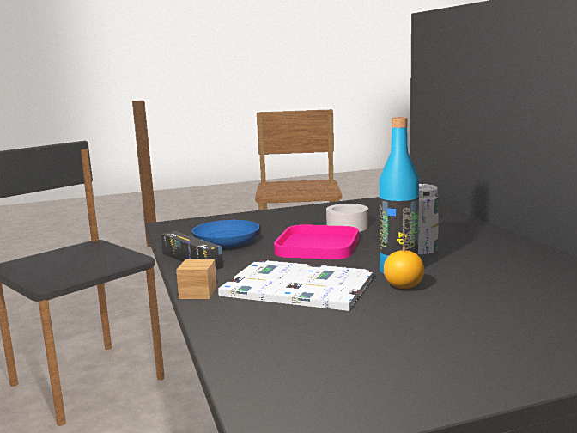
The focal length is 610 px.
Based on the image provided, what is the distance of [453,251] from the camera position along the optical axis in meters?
1.314

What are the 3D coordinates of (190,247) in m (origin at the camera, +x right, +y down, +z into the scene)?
(-0.206, 0.066, 1.285)

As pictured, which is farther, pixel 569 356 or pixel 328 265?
pixel 328 265

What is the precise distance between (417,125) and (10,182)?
1.401 metres

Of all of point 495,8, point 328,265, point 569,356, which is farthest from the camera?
point 495,8

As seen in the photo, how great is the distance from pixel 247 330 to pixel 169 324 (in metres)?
1.839

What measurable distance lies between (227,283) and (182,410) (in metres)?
1.073

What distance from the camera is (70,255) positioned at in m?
2.227

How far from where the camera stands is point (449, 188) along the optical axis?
1679 mm

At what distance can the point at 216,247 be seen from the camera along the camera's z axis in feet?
4.109

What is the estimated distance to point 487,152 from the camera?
1.497m

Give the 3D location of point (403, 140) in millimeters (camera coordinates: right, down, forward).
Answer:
(214, -142, 1136)

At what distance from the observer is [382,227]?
1176mm

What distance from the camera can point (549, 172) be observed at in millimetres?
1294

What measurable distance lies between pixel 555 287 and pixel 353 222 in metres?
0.520

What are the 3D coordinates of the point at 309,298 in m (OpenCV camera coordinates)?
(0.036, 0.141, 1.051)

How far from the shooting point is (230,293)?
3.634 ft

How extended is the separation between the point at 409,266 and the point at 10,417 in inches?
63.00

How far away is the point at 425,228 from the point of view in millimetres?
1270

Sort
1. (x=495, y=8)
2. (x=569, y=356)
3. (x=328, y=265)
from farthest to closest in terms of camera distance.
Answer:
(x=495, y=8) > (x=328, y=265) > (x=569, y=356)

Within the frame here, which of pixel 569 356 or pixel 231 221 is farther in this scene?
pixel 231 221

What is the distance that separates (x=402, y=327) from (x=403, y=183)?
0.978 feet
